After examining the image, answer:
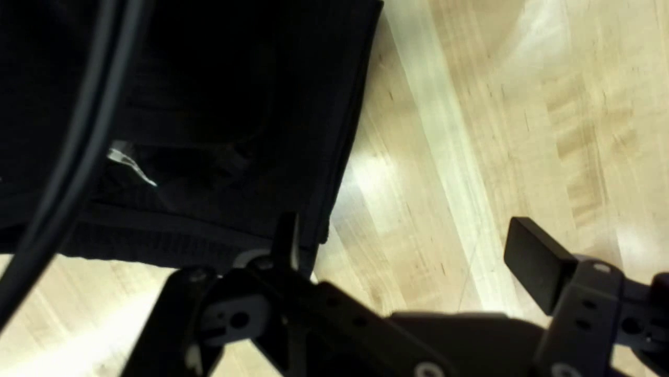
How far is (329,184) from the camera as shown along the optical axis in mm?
241

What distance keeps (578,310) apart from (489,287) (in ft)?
0.682

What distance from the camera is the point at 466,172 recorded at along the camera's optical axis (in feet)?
0.855

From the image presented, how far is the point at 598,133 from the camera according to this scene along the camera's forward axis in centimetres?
25.6

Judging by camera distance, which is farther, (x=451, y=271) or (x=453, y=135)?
(x=451, y=271)

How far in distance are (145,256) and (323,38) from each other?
0.595ft

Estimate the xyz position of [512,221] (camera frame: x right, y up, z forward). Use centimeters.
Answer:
(7.3, -1.3, 15.9)

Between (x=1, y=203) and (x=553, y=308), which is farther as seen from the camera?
(x=1, y=203)

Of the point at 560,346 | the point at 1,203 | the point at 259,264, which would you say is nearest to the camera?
the point at 560,346

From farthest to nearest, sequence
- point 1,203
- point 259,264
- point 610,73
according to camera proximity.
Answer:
point 610,73 > point 1,203 > point 259,264

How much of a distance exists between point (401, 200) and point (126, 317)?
0.217 meters

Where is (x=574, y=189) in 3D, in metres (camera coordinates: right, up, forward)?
(0.165, 0.000, 0.266)

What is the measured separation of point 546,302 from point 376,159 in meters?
0.145

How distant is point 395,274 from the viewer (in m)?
0.280

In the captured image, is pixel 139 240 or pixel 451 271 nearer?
pixel 139 240

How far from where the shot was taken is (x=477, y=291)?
286mm

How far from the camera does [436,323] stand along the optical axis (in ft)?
0.307

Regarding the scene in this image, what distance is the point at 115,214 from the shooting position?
0.245m

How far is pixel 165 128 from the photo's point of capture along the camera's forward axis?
18.0 cm

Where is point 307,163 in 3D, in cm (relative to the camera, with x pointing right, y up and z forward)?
(-1.8, 1.7, 23.7)

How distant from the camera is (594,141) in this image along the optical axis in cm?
25.8

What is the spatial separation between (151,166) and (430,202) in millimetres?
182

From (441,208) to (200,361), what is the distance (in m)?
0.209
